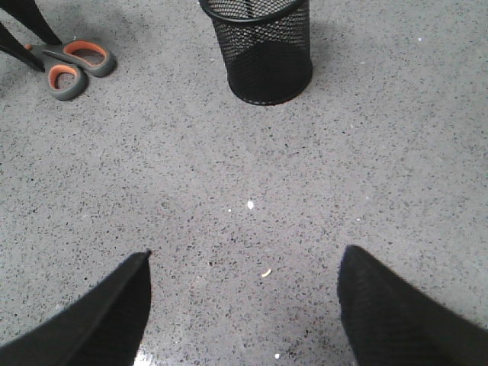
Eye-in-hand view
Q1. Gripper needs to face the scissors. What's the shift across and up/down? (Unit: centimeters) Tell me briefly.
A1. Shift it 20.2 centimetres to the left and 4.3 centimetres up.

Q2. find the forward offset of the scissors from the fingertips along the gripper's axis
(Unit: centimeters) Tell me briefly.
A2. Approximately 33.7 centimetres.

